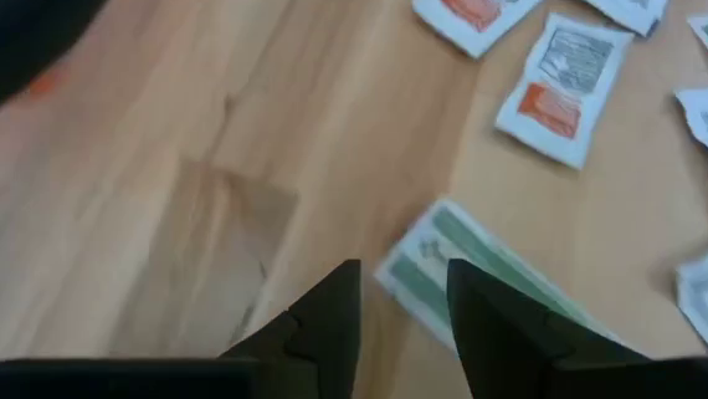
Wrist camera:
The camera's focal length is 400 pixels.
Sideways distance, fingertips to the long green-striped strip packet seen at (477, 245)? For the long green-striped strip packet seen at (477, 245): 2.3 cm right.
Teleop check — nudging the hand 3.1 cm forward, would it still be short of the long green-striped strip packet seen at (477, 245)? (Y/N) N
